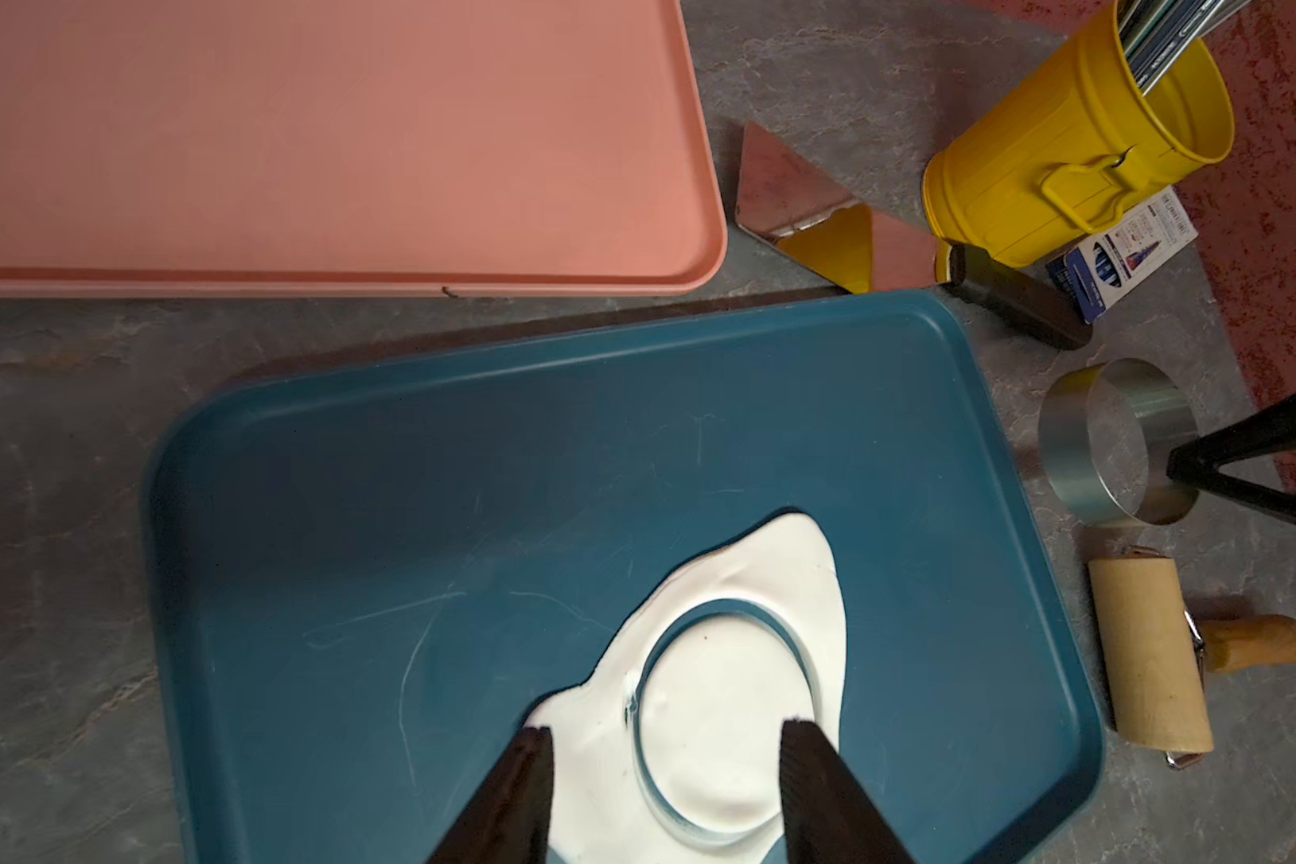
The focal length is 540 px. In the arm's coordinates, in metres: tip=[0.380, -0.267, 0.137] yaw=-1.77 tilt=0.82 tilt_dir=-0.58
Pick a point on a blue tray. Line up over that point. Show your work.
Blue tray: at (415, 527)
Going straight down, the gripper lands at: (550, 677)
Gap right in the image ~ -0.051 m
Gap up in the image ~ 0.051 m
Image right, in the arm's axes = (cos(yaw), sin(yaw)) = (cos(-1.77), sin(-1.77)) = (-0.198, -0.980)
Image up, in the arm's axes = (-sin(yaw), cos(yaw)) = (0.980, -0.198)
Move = gap right * image right + gap up * image up = -0.051 * (-0.198, -0.980) + 0.051 * (0.980, -0.198) = (0.060, 0.040) m
Goal = tip + move = (0.380, -0.267) + (0.060, 0.040) = (0.440, -0.227) m
Distance to move = sqrt(0.060**2 + 0.040**2) = 0.072 m
Lined up before the move (within 0.02 m)? 0.072 >= 0.02, so no
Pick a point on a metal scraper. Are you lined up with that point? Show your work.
Metal scraper: at (872, 252)
Going straight down, the gripper lands at: (550, 677)
Gap right in the image ~ 0.179 m
Gap up in the image ~ 0.215 m
Image right, in the arm's axes = (cos(yaw), sin(yaw)) = (cos(-1.77), sin(-1.77)) = (-0.198, -0.980)
Image up, in the arm's axes = (-sin(yaw), cos(yaw)) = (0.980, -0.198)
Move = gap right * image right + gap up * image up = 0.179 * (-0.198, -0.980) + 0.215 * (0.980, -0.198) = (0.175, -0.218) m
Goal = tip + move = (0.380, -0.267) + (0.175, -0.218) = (0.555, -0.485) m
Distance to move = sqrt(0.175**2 + (-0.218)**2) = 0.280 m
Lined up (within 0.02 m)? 0.280 >= 0.02, so no
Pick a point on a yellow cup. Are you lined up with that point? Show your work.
Yellow cup: at (1079, 145)
Going straight down, the gripper lands at: (550, 677)
Gap right in the image ~ 0.244 m
Gap up in the image ~ 0.238 m
Image right, in the arm's axes = (cos(yaw), sin(yaw)) = (cos(-1.77), sin(-1.77)) = (-0.198, -0.980)
Image up, in the arm's axes = (-sin(yaw), cos(yaw)) = (0.980, -0.198)
Move = gap right * image right + gap up * image up = 0.244 * (-0.198, -0.980) + 0.238 * (0.980, -0.198) = (0.185, -0.286) m
Goal = tip + move = (0.380, -0.267) + (0.185, -0.286) = (0.565, -0.553) m
Distance to move = sqrt(0.185**2 + (-0.286)**2) = 0.341 m
Lined up (within 0.02 m)? 0.341 >= 0.02, so no
